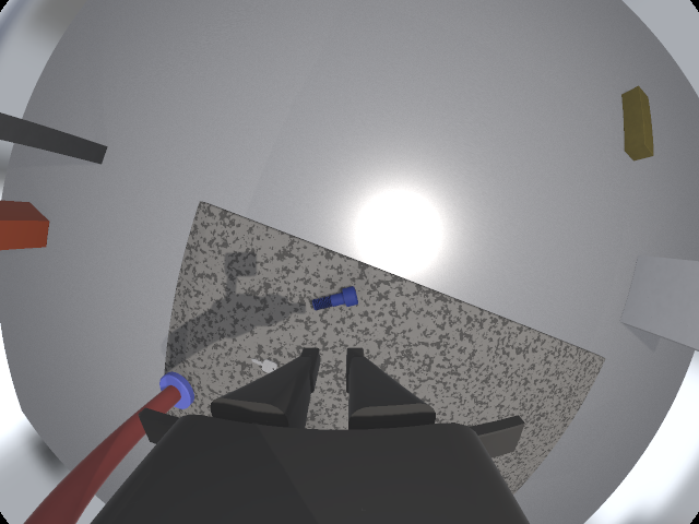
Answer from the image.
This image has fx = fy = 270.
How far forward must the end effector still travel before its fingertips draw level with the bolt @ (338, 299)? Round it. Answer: I'd say 28 centimetres.
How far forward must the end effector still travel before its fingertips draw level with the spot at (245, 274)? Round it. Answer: I'd say 31 centimetres.
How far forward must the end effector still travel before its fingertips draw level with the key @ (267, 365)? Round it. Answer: I'd say 30 centimetres.
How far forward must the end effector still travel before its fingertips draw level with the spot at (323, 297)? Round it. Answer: I'd say 29 centimetres.
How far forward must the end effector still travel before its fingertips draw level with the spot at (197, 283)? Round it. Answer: I'd say 31 centimetres.
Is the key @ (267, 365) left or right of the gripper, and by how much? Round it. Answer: About 15 centimetres to the left, I think.
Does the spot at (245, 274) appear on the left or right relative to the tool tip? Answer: Left, that's it.
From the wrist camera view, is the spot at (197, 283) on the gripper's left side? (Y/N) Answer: Y
